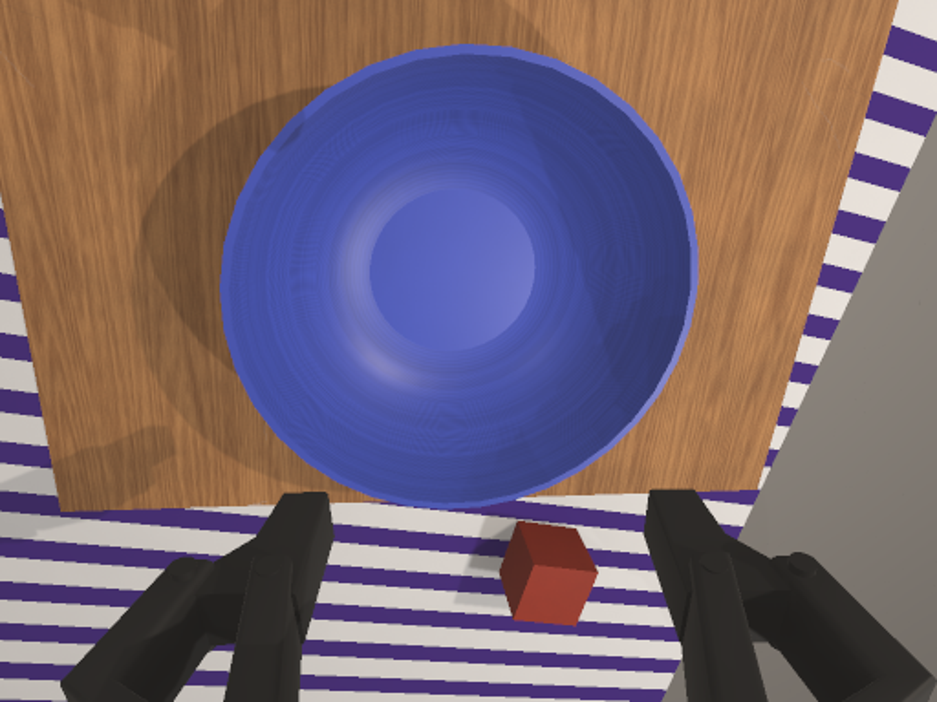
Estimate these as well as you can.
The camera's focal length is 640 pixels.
[request] In the wrist camera, up or down from the end effector centerline, how far is the cube? Answer in a sentence.
[reply] Move 15.5 cm down.
[request] The spot at [61, 551]: how do the jaws need to move on all three axes to get there? Tell me briefly.
[reply] Approximately 20.6 cm left, 13.8 cm down and 12.9 cm forward.
[request] How far ahead of the fingertips is the cube, measured along the gripper's pointing direction? Tell me briefly.
[reply] Still 13.4 cm.
